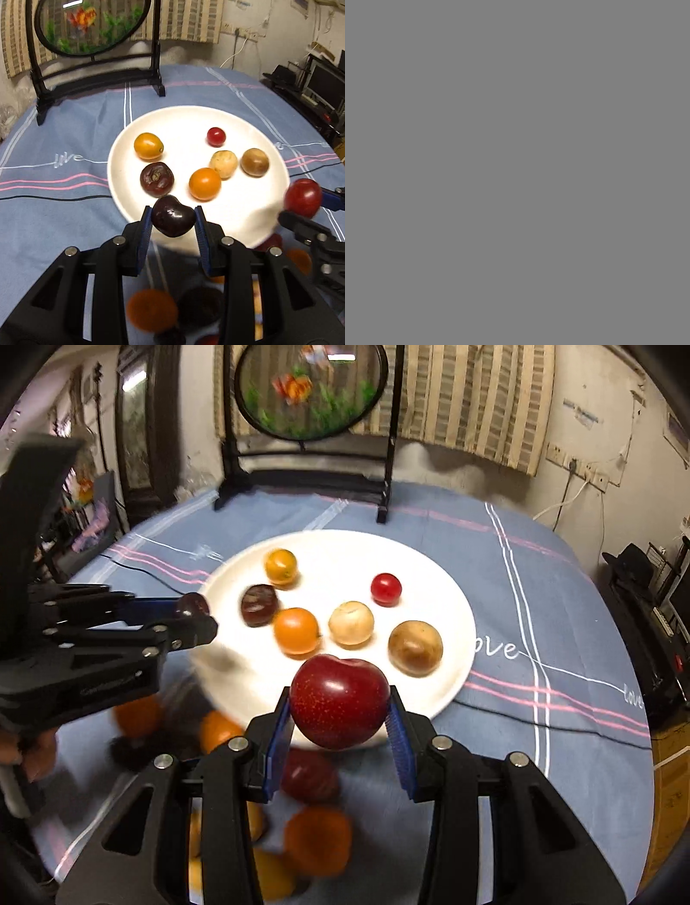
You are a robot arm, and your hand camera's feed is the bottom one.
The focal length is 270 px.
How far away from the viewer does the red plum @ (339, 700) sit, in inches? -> It's 3.6 in away.
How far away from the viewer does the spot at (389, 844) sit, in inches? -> It's 4.8 in away.
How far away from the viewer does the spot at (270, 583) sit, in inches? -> It's 11.3 in away.
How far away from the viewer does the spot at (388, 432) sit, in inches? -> It's 30.2 in away.
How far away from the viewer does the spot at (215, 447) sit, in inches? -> It's 43.2 in away.
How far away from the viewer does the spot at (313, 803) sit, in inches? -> It's 5.0 in away.
